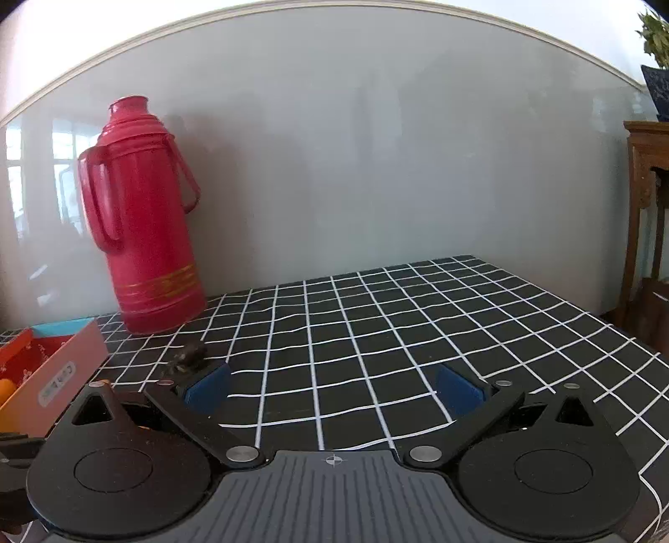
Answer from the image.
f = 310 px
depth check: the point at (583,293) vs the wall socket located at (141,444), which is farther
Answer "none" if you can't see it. none
Quick one: depth of the point at (352,263) (inches)? Round it. Leave out the unit. 22
